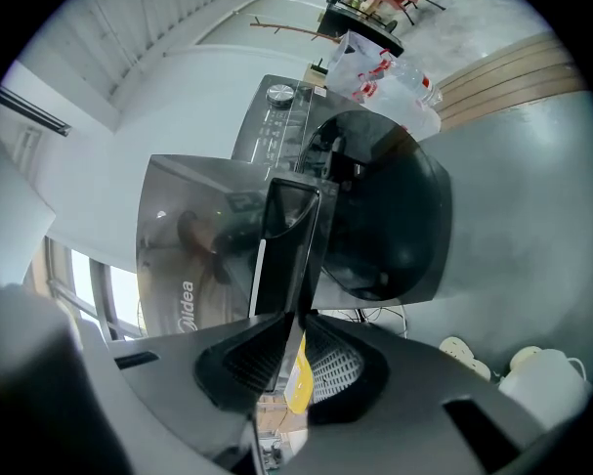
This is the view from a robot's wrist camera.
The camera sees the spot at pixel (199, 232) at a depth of 10 centimeters.
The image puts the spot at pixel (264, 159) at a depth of 29 centimeters.
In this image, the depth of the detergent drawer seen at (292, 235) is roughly 11 centimeters.
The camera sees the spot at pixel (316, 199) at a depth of 11 centimeters.
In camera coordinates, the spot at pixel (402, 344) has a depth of 5 centimeters.
